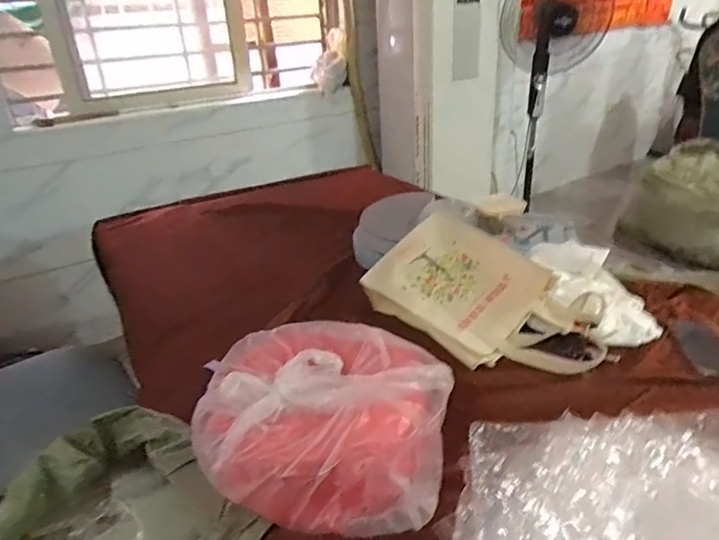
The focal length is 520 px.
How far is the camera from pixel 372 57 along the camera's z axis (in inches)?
84.47

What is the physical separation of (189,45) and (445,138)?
1100mm

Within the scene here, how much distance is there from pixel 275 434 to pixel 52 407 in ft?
2.685

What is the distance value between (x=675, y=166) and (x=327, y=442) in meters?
2.285

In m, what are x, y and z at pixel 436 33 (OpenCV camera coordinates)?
(0.282, -0.868, 1.904)

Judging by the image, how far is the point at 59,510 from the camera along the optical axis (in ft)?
2.445

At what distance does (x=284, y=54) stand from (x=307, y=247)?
919mm

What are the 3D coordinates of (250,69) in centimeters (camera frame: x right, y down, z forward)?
(-44.5, -81.8, 212.0)

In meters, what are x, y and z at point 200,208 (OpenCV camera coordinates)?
(-0.498, -0.194, 1.628)

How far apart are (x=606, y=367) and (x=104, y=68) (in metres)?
1.866

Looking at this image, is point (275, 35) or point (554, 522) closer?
point (554, 522)

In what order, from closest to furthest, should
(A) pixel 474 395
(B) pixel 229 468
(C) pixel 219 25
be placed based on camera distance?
(B) pixel 229 468
(A) pixel 474 395
(C) pixel 219 25

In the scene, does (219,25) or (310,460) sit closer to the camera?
(310,460)

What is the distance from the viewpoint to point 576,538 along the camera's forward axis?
499 millimetres

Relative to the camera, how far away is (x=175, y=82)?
219.0 centimetres

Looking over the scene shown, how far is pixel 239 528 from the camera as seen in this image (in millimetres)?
623

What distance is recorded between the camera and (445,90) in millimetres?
1982

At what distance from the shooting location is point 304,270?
181.9cm

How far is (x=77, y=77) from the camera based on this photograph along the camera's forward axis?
6.108ft

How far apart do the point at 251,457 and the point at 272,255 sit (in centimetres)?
121.2

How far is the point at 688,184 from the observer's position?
2.169 meters

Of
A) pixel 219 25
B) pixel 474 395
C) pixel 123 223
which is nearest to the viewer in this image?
pixel 474 395

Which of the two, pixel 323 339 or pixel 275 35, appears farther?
pixel 275 35
